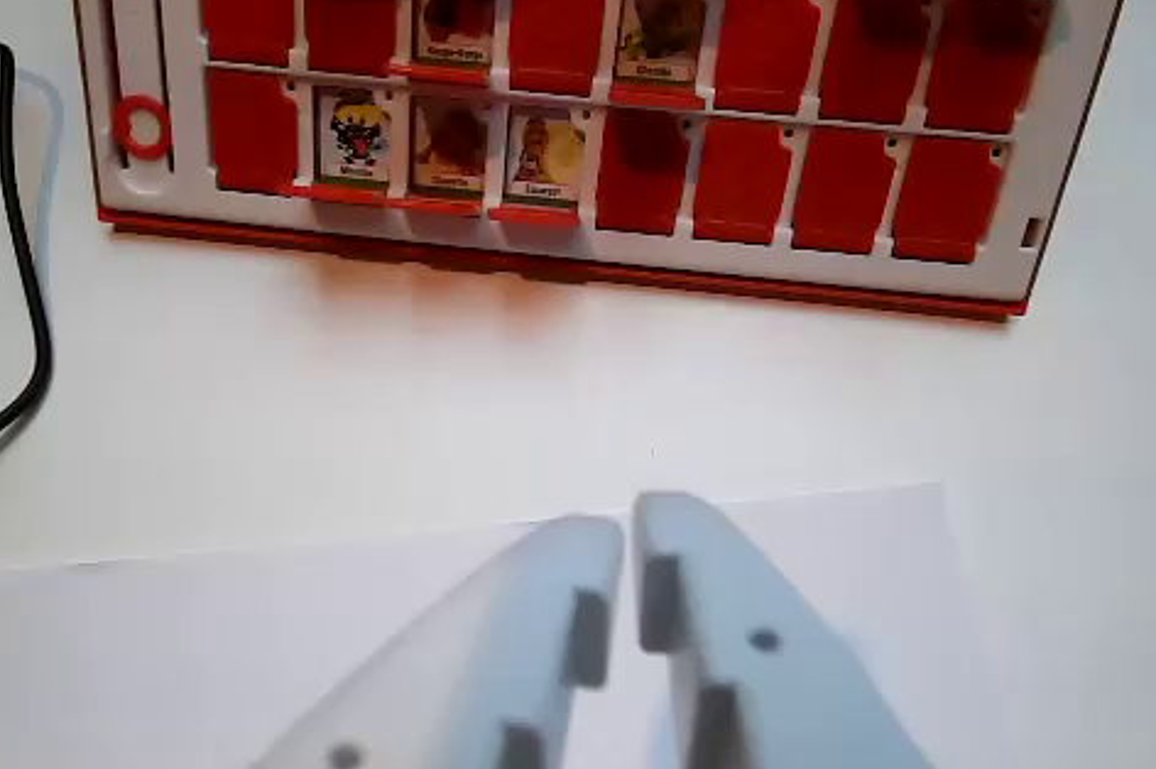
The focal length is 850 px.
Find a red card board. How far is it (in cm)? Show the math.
Location: (579, 57)
Opposite edges: (89, 88), (1091, 88)
Size in pixels = 1091 − 89 = 1002 px
Physical size ≈ 30.4 cm
Depth = focal length × physical size / size in pixels = 850 × 30.4 / 1002 = 25.8 cm
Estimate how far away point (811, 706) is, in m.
0.070
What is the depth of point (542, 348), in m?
0.280
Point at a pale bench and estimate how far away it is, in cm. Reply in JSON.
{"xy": [236, 434], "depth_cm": 26.7}
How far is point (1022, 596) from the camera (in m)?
0.248
